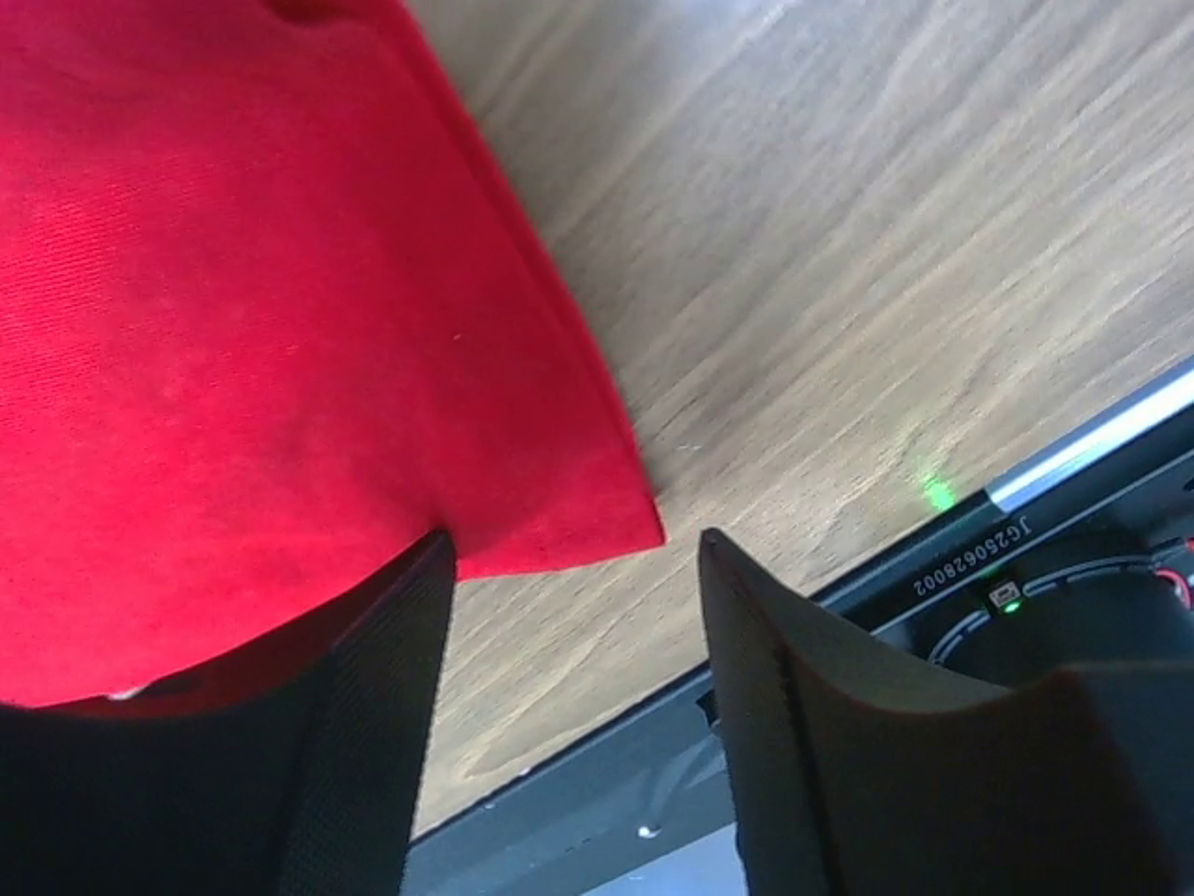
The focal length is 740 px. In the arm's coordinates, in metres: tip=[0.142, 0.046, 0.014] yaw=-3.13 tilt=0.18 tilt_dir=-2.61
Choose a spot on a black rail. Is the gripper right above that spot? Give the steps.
Black rail: pixel (875, 560)
Going straight down, the gripper lands at: (568, 524)
Error right in the picture ≈ 0.081 m
Error up in the picture ≈ -0.039 m
Picture right, in the arm's axes = (cos(yaw), sin(yaw)) = (cos(-3.13), sin(-3.13)) = (-1.000, -0.012)
Picture up, in the arm's axes = (-sin(yaw), cos(yaw)) = (0.012, -1.000)
Move = error right × picture right + error up × picture up = 0.081 × (-1.000, -0.012) + (-0.039) × (0.012, -1.000) = (-0.081, 0.038) m
New position = tip + move = (0.142, 0.046) + (-0.081, 0.038) = (0.061, 0.084) m
Distance to move = √((-0.081)² + 0.038²) = 0.089 m
Lined up (within 0.02 m)? 0.089 ≥ 0.02, so no
